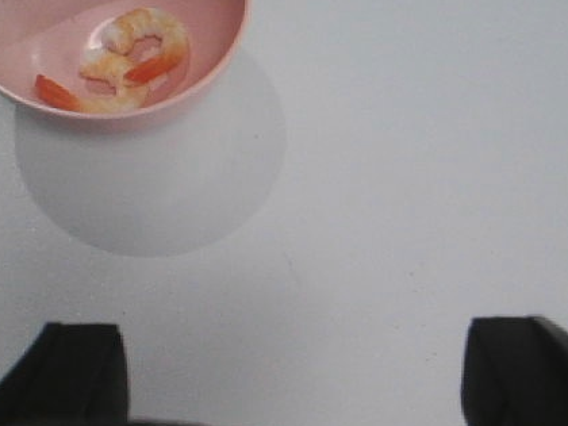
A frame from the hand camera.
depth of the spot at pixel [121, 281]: 31.5 centimeters.
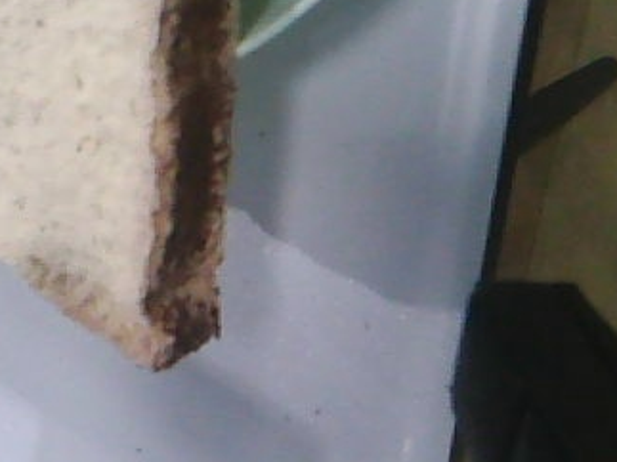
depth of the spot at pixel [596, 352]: 9.9 centimeters.
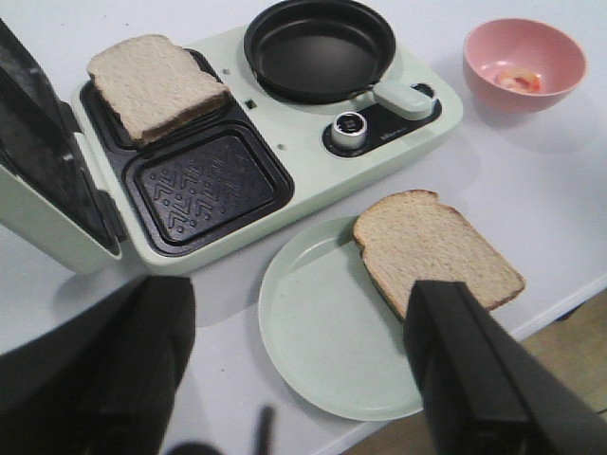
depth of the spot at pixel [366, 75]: 50.9 centimeters.
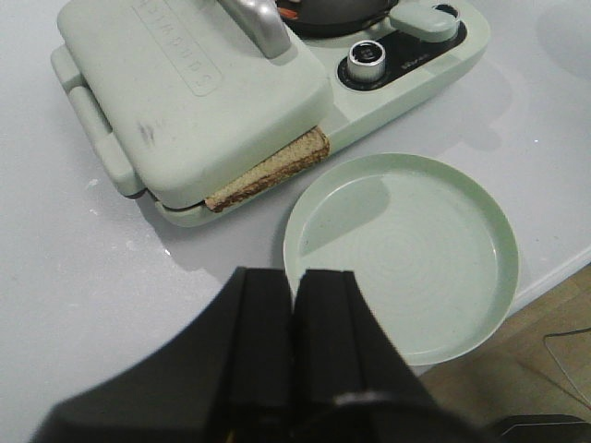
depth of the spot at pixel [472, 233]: 38.0 centimeters.
